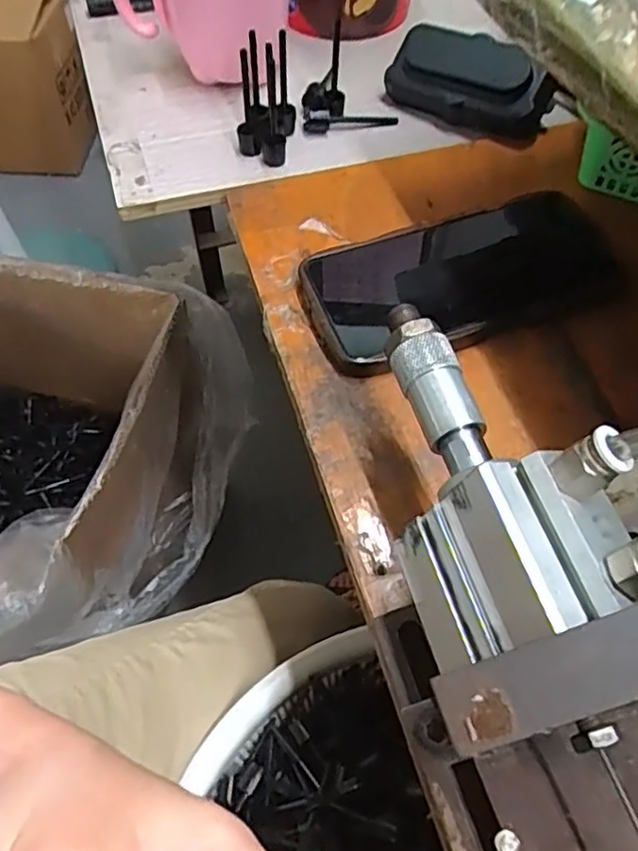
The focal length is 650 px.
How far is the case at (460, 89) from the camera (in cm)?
42.1
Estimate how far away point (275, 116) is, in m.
0.38
